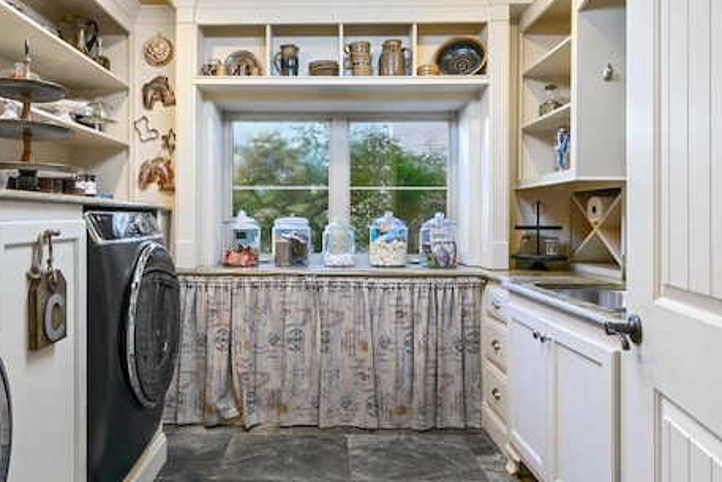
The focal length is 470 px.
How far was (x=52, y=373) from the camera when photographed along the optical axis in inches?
45.6

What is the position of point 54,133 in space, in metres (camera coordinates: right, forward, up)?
(-1.02, 1.45, 0.36)

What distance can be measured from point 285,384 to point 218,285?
633mm

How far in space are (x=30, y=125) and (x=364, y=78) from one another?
1.69 meters

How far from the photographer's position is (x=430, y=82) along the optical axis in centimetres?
259

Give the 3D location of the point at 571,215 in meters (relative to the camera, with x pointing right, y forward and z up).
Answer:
(1.21, 2.83, 0.15)

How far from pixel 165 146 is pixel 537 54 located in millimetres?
2254

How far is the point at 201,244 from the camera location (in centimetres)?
264

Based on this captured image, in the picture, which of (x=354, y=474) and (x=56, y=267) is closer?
(x=56, y=267)

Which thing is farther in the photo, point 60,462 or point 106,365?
point 106,365

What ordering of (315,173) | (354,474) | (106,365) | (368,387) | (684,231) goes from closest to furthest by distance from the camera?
1. (684,231)
2. (106,365)
3. (354,474)
4. (368,387)
5. (315,173)

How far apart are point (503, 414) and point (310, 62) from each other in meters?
2.15

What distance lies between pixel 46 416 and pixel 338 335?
1509mm

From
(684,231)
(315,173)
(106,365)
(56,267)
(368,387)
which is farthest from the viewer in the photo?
(315,173)

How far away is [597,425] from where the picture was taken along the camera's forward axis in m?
1.47

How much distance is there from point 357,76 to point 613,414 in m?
1.98

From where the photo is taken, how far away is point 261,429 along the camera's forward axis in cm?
243

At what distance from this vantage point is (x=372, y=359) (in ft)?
8.16

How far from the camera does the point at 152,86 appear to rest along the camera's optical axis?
263 centimetres

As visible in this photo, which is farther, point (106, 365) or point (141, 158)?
point (141, 158)

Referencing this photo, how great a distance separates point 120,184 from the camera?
8.72 ft

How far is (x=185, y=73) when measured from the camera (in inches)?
97.9

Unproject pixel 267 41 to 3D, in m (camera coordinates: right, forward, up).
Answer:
(-0.54, 2.60, 1.15)
